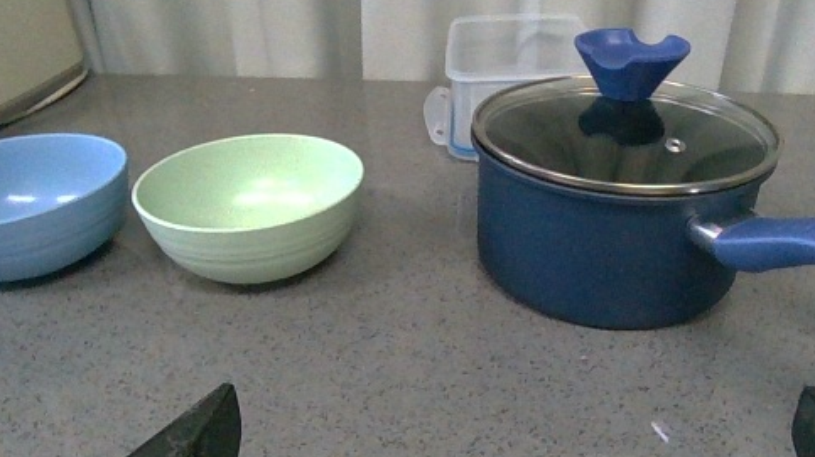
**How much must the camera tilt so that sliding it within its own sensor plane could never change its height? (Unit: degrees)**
roughly 61 degrees

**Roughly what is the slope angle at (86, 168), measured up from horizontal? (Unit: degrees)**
roughly 65 degrees

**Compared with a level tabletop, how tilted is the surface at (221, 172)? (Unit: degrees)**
roughly 67 degrees

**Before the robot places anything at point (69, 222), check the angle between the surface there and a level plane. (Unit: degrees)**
roughly 75 degrees

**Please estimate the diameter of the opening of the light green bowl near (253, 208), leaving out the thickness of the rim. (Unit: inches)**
roughly 5.0 inches

